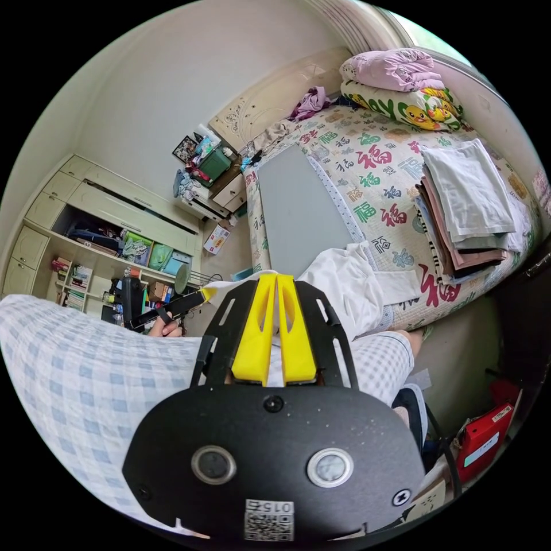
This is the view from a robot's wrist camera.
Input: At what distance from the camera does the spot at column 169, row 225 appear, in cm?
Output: 243.2 cm
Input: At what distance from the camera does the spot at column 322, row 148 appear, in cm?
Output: 106.8 cm
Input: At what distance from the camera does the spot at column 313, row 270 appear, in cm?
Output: 83.4 cm
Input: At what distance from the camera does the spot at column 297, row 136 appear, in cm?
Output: 132.5 cm
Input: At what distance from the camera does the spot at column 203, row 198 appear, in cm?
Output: 208.6 cm
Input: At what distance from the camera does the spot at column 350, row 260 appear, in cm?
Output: 72.9 cm
